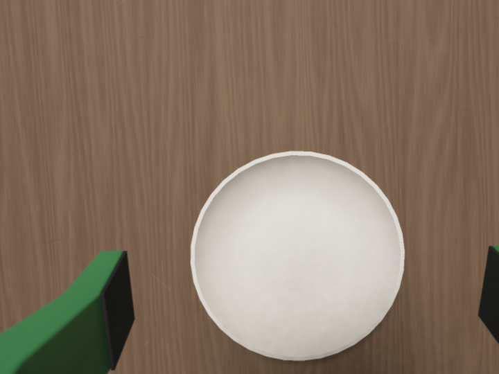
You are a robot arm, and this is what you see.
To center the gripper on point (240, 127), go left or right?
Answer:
left
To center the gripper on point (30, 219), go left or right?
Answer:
left
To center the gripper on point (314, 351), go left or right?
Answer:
right
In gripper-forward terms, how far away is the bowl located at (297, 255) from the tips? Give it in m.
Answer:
0.273 m
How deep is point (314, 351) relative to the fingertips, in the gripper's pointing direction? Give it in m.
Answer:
0.228 m
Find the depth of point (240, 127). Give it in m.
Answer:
0.409 m
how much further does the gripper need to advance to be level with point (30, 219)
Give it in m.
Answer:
0.286 m
